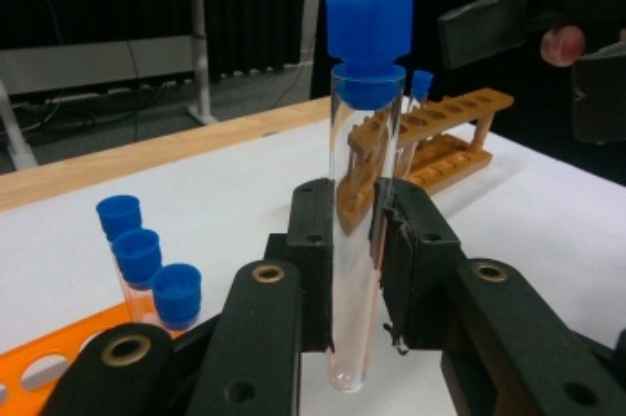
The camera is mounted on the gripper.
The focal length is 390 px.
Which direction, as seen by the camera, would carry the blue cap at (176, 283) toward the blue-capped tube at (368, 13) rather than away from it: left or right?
right
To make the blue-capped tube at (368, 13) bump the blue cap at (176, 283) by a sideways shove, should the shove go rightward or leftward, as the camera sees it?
leftward
